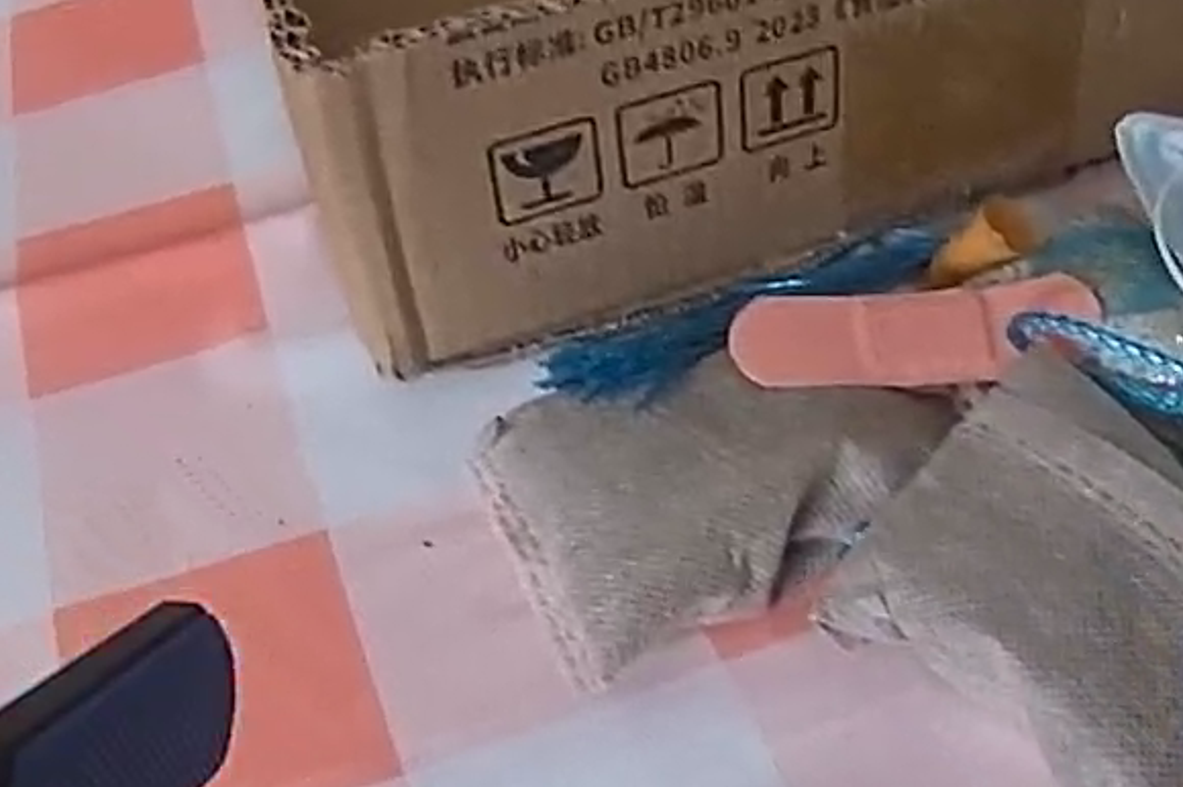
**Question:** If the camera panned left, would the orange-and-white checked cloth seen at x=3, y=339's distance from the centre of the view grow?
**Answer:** No.

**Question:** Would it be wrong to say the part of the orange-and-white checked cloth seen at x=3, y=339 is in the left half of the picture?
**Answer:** No.

